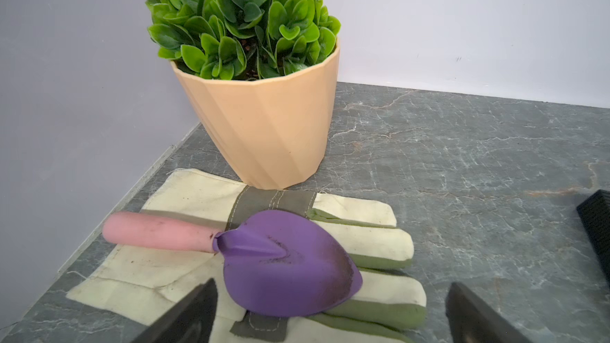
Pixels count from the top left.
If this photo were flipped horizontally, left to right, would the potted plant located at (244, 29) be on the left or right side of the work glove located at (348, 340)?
Right
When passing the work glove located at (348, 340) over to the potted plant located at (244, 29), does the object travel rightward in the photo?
No
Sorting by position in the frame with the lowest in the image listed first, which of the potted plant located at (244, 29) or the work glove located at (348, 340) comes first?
The work glove
